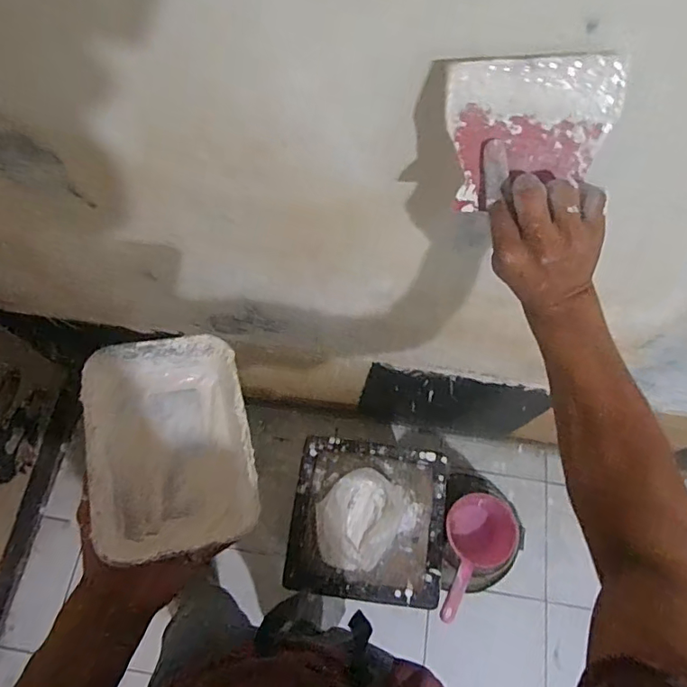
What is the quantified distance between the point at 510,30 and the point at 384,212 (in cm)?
23.6

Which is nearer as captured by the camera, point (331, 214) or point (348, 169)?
point (348, 169)

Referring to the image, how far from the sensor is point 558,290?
16.42 inches

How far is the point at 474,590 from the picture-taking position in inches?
49.18

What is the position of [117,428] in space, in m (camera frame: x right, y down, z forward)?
(-0.188, 0.071, 0.434)

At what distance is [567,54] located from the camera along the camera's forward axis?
14.30 inches

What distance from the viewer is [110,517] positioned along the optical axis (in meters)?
0.403

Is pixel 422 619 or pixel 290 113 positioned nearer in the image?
pixel 290 113

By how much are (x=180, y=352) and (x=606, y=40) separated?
1.299 ft

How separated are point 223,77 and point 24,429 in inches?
40.34

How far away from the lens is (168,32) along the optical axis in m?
0.412

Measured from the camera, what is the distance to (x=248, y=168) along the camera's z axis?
56.1 cm

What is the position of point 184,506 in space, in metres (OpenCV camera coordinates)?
(-0.129, 0.132, 0.423)

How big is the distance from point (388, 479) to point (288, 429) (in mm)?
421

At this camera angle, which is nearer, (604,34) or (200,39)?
(604,34)

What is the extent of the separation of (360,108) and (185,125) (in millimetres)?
174

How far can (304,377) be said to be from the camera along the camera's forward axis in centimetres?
110.8

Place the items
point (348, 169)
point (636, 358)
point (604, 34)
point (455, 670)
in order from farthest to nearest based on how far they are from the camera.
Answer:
point (455, 670) → point (636, 358) → point (348, 169) → point (604, 34)

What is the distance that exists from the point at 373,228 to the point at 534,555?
3.511 ft

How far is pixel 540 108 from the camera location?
0.382 meters

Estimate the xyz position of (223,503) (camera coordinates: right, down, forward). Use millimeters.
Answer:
(-98, 130, 423)

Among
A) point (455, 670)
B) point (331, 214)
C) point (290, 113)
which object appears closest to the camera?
point (290, 113)

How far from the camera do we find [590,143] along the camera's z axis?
0.389 meters
